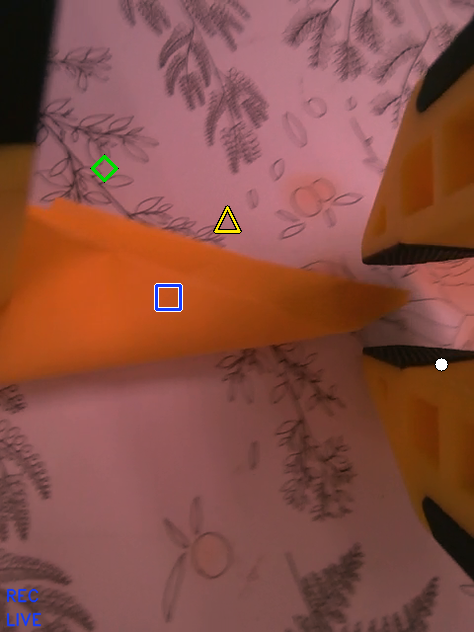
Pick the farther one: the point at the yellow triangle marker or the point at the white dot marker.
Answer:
The point at the yellow triangle marker
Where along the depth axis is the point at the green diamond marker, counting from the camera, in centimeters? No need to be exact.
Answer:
10 centimetres
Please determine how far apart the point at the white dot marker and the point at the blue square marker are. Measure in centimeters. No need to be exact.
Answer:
6 centimetres
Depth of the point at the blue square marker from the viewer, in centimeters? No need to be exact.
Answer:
9 centimetres
